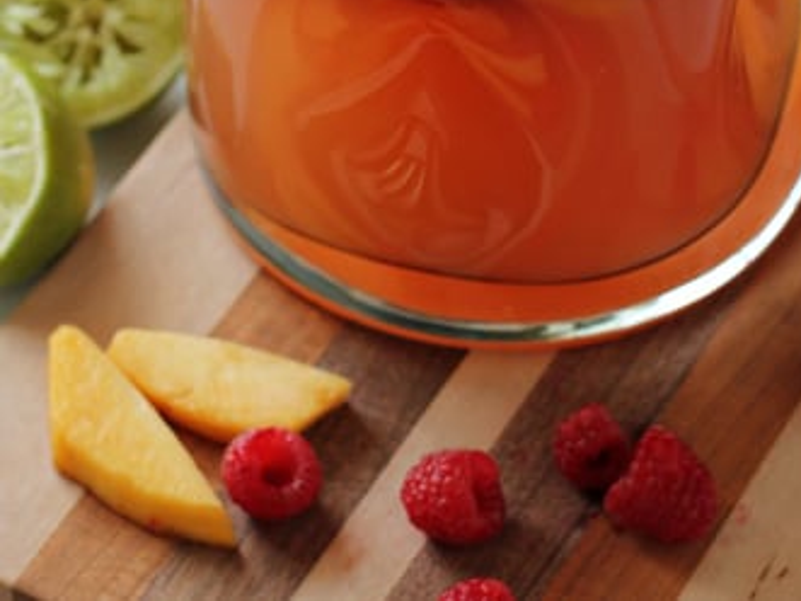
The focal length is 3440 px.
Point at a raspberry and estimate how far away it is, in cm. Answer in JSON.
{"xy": [664, 490], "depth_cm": 67.4}
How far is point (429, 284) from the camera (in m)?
0.712
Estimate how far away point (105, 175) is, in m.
0.763
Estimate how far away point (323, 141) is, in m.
0.697
